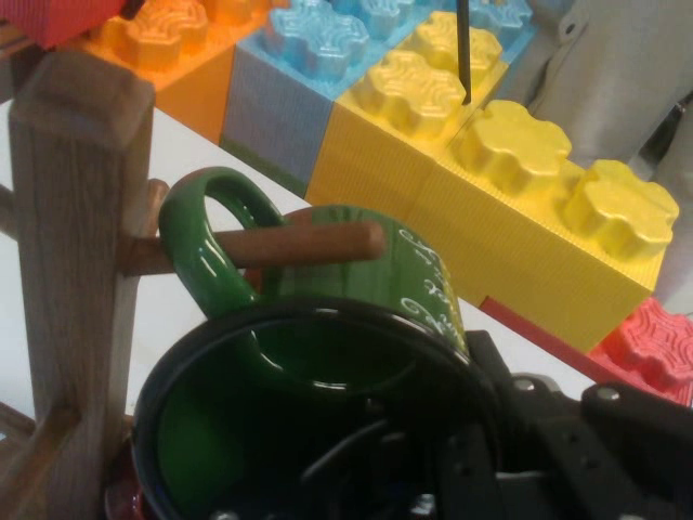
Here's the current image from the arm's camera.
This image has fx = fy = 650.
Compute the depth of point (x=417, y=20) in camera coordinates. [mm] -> 1158 mm
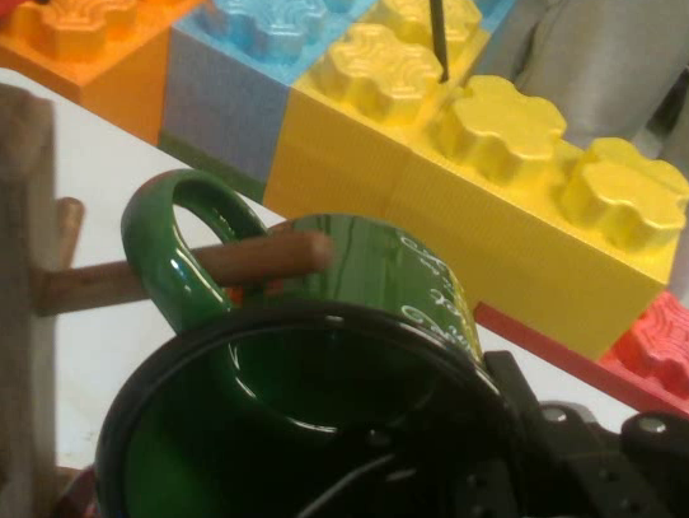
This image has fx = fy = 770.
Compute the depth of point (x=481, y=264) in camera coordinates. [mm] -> 992 mm
